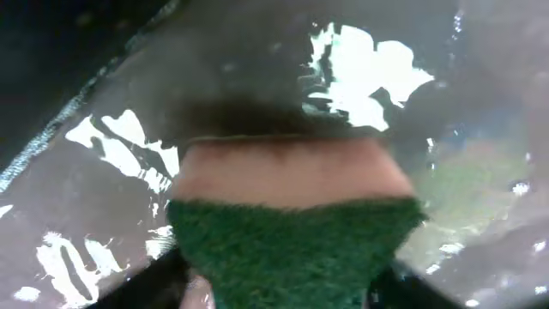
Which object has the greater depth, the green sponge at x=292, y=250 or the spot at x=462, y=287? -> The spot at x=462, y=287.
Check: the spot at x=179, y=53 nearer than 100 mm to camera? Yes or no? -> Yes.
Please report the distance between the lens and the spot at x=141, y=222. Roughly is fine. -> 84 mm.
